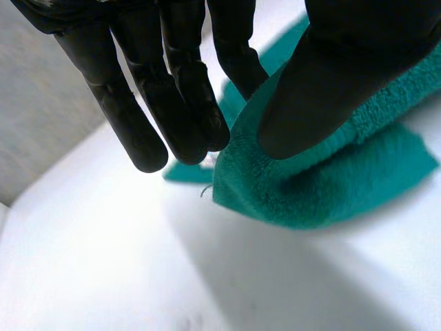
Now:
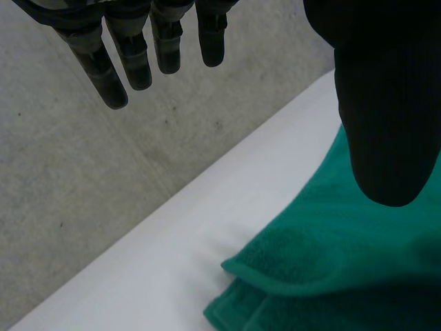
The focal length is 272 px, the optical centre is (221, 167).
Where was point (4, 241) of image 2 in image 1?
[50, 80]
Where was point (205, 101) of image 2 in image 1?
out of view
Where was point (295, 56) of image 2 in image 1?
out of view
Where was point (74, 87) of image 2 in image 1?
out of view
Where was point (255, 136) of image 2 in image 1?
out of view
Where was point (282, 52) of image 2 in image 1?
out of view
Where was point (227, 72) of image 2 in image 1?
out of view
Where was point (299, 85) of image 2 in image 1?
out of view
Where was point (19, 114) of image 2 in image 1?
out of view
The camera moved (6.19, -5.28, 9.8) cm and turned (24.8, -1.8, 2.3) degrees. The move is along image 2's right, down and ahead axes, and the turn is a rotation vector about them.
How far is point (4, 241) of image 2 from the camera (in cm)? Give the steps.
Match in image 1: (50, 80)
Lens distortion: small
Without the rotation = (50, 80) rotated by (-24.8, 1.8, -2.3) degrees = (67, 208)
Shift in x = 67 - 4 = 63 px
Pixels from centre = 67 - 221 = -154 px
Depth = (focal length * move right - pixels from centre * move ahead) / shift = (272 * 6.19 - (-154) * 9.8) / 63 = (1683.68 - (-1509.2)) / 63 = 3192.88 / 63 = 50.7 cm
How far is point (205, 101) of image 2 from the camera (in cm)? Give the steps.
Match in image 1: out of view, so can't triangulate
Depth by eye ≈ 69.2 cm
